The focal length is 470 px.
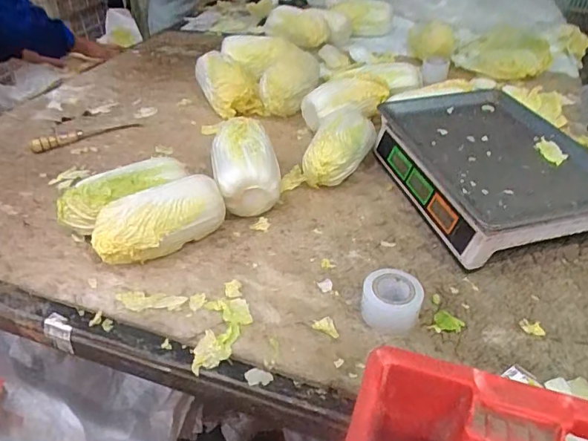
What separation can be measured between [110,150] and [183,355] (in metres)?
0.479

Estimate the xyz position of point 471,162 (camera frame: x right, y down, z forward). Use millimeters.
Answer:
(259, -85, 691)

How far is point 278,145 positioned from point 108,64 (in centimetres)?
55.7

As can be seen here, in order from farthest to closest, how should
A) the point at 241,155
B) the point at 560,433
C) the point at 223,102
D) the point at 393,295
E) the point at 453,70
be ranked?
1. the point at 453,70
2. the point at 223,102
3. the point at 241,155
4. the point at 393,295
5. the point at 560,433

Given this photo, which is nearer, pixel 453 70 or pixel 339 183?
pixel 339 183

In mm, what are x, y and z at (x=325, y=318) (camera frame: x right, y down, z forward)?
(37, 116, 561)

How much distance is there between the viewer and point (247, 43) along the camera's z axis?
1.155 meters

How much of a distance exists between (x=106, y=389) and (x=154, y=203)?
2.035ft

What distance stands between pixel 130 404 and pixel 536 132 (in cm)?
95.3

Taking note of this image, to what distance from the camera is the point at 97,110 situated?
1088 millimetres

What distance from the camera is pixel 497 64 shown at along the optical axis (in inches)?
42.94

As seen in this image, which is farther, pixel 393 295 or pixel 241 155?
pixel 241 155

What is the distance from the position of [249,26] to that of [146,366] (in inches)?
48.26

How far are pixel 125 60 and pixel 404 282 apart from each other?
855mm

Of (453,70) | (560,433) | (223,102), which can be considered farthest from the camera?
(453,70)

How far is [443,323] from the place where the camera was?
0.557m

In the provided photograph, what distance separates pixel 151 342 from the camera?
0.566m

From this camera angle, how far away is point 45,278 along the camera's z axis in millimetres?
628

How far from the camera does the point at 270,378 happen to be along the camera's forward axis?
1.728 ft

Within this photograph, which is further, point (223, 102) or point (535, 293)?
point (223, 102)

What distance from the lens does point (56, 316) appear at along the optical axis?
59.2 cm

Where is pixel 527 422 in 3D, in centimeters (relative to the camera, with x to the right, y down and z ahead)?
(18.7, 16.2, 37.8)

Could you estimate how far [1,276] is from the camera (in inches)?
24.97
